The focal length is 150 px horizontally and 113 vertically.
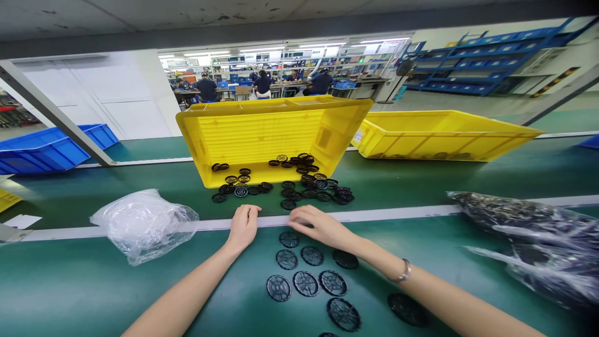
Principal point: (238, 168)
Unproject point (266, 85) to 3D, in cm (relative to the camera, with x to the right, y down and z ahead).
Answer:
(66.1, -263.8, 352.8)

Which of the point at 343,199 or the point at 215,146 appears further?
the point at 215,146

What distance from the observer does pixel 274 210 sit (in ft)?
1.47

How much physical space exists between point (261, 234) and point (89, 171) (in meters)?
0.98

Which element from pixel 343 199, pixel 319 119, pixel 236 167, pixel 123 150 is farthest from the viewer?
pixel 123 150

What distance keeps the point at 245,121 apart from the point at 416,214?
0.63 meters

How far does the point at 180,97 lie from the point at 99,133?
172.52 inches

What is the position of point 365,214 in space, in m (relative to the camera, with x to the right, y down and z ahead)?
(0.357, 0.173, 0.415)

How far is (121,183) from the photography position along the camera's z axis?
2.399ft

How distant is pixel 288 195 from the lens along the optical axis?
1.608ft

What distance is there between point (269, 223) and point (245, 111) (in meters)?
0.38

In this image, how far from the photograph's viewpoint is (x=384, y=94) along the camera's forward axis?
14.522 ft

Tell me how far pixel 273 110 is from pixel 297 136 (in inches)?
11.17

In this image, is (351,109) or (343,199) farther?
(343,199)

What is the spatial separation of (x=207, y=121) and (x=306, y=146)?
41.9 cm

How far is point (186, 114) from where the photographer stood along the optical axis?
342 millimetres

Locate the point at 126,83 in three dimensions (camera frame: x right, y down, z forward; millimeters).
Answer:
(-1065, -1073, 1393)

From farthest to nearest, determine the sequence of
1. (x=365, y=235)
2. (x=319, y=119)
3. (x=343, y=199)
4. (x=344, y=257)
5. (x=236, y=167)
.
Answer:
(x=236, y=167) → (x=319, y=119) → (x=343, y=199) → (x=365, y=235) → (x=344, y=257)

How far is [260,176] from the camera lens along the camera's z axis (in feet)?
1.87

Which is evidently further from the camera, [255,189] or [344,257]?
[255,189]

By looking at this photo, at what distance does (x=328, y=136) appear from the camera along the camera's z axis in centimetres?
50.4

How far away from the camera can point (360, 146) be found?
2.392 feet

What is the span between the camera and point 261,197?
1.635 ft
